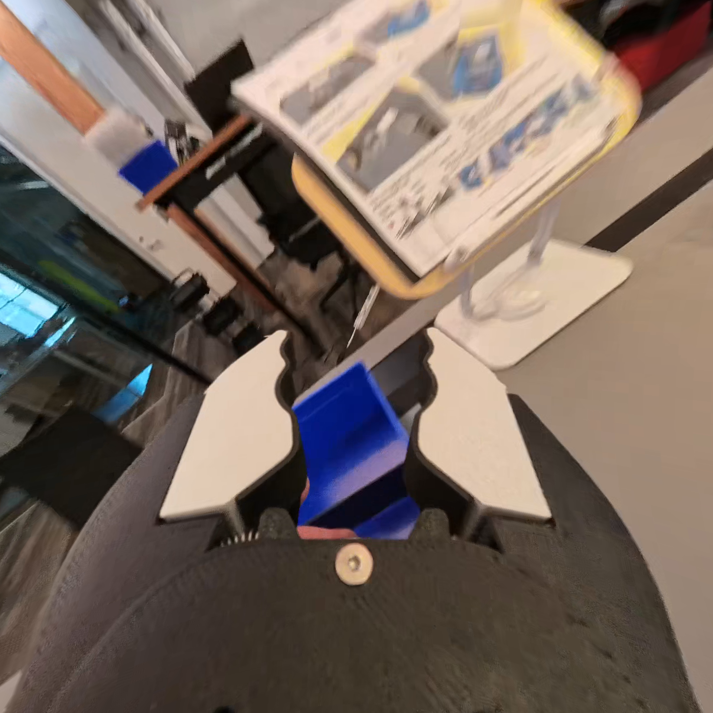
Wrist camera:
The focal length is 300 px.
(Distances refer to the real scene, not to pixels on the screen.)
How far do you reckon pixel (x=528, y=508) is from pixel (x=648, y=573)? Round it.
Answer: 2 cm
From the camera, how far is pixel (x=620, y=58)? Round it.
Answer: 185 cm
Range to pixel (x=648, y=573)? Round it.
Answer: 5 cm
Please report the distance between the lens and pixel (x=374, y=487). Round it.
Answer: 32 cm
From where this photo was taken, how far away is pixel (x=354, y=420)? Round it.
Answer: 46 cm
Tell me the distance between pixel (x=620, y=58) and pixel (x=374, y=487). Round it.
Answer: 297 cm
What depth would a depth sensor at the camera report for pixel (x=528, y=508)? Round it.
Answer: 6 cm
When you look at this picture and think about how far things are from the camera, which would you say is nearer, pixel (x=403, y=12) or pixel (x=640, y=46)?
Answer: pixel (x=403, y=12)
